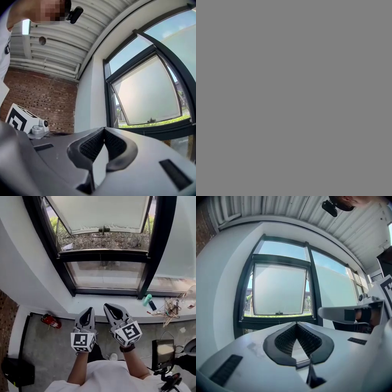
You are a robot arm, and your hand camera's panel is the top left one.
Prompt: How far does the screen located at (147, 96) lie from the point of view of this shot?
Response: approx. 575mm

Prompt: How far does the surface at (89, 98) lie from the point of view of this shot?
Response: approx. 762mm

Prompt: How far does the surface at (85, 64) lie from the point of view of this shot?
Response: approx. 1496mm

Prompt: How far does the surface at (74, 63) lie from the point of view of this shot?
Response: approx. 1675mm

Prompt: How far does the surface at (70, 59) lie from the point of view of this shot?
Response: approx. 1545mm

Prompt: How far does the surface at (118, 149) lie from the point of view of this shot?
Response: approx. 59mm

